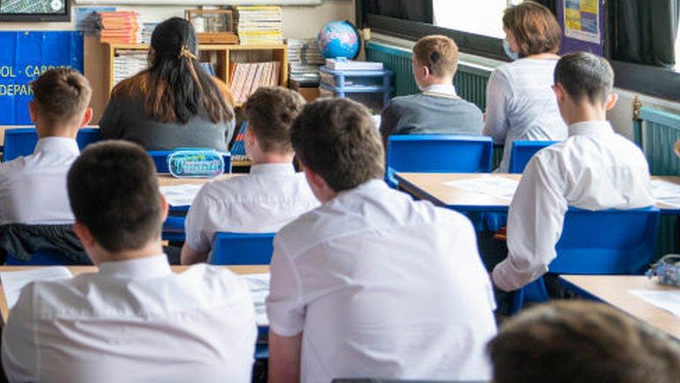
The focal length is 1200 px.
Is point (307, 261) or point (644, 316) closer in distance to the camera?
point (307, 261)

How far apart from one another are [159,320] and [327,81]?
7209 millimetres

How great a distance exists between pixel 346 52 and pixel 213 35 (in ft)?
3.51

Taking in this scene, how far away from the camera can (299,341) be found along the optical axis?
256 centimetres

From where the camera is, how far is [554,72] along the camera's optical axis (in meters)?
4.27

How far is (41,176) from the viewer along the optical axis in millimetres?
4047

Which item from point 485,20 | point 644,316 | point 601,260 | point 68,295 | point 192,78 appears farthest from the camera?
point 485,20

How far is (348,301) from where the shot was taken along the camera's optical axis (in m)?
2.42

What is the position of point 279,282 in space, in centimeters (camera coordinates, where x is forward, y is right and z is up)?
(252, -13, -19)

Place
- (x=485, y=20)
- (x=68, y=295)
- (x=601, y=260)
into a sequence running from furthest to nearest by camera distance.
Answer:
(x=485, y=20)
(x=601, y=260)
(x=68, y=295)

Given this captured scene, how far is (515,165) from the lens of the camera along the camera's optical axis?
5367 mm

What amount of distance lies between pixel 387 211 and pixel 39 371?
76 cm

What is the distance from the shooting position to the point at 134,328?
2199 mm

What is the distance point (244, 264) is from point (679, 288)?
1.24 meters

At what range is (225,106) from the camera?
19.3ft

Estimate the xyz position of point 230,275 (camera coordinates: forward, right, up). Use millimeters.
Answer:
(2377, -216, -166)

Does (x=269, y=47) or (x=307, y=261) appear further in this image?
(x=269, y=47)

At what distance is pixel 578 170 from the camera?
3992 mm

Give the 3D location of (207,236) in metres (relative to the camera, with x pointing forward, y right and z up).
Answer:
(3.82, -0.42, -0.14)

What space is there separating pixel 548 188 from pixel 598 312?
2.89 meters

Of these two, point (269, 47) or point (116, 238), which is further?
point (269, 47)

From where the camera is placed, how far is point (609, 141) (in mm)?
4062

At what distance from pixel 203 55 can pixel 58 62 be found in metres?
1.12
